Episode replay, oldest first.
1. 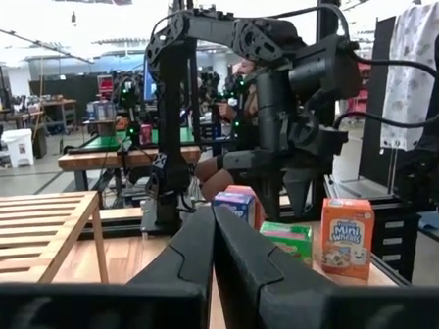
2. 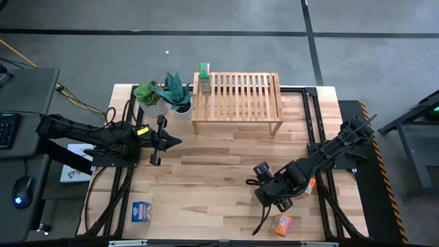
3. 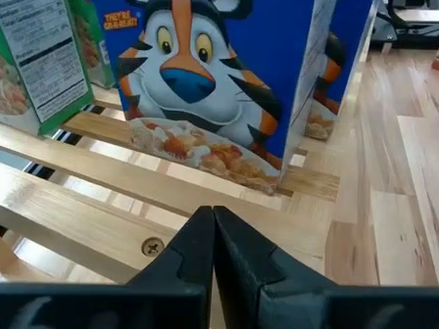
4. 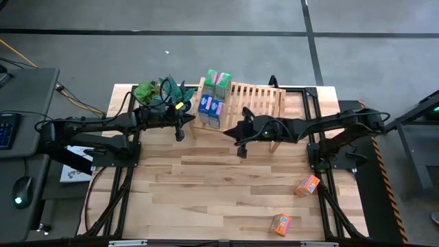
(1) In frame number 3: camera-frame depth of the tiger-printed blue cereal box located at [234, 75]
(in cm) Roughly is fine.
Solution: 10
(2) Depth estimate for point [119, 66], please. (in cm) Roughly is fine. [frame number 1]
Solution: 514
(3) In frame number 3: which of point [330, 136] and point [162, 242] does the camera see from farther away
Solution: point [330, 136]
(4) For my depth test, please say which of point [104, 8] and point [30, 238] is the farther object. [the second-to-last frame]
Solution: point [30, 238]
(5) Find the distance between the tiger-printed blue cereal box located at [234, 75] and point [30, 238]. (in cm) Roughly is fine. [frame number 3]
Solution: 12
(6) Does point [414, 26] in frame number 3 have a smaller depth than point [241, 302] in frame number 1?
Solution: no
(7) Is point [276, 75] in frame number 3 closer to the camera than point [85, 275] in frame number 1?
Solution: yes
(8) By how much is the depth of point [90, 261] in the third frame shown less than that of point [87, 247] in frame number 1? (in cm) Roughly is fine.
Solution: 55
